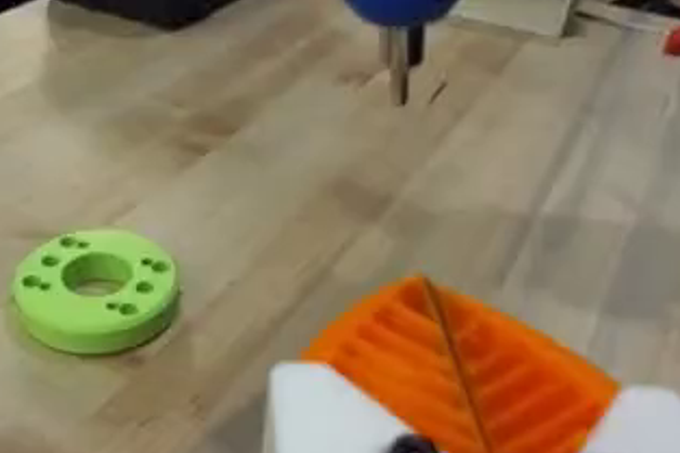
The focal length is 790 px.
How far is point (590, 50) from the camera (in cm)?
77.6
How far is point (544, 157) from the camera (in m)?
0.601
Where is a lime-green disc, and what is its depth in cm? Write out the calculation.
Location: (94, 291)
Opposite edges: (11, 292), (178, 292)
Size in the image = 178 - 11 = 167 px
Real size: about 8.8 cm
Depth = focal length * real size / size in the image = 790 * 8.8 / 167 = 41.6 cm
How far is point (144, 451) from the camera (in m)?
0.361
